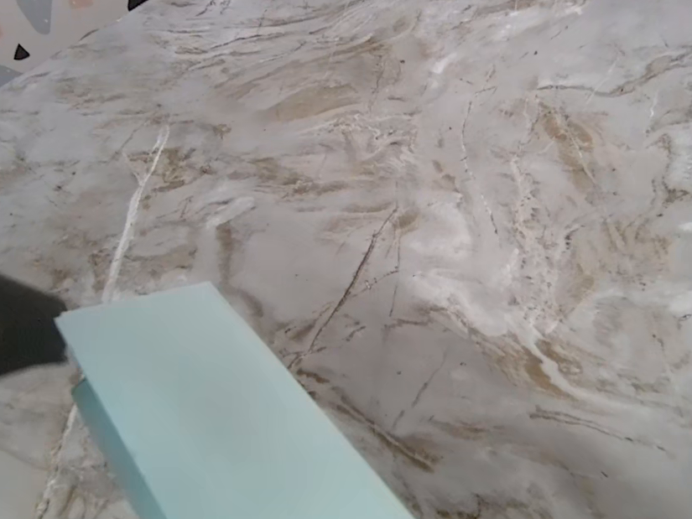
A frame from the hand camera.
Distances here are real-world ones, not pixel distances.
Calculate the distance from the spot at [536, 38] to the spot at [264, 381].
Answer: 31.9 centimeters
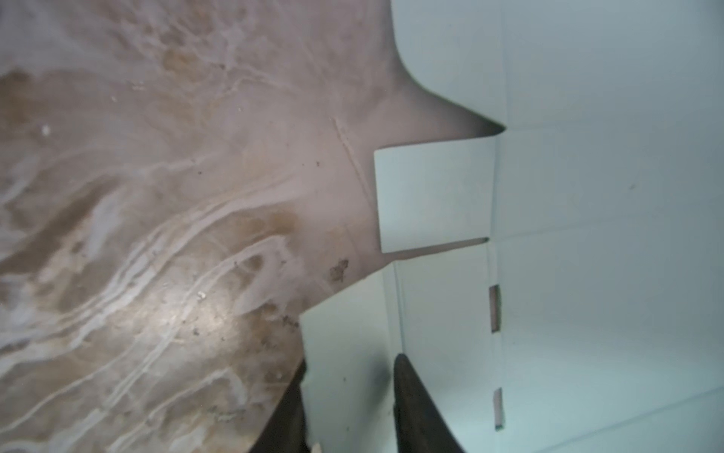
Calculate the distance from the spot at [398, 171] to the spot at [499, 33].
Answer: 5.8 centimeters
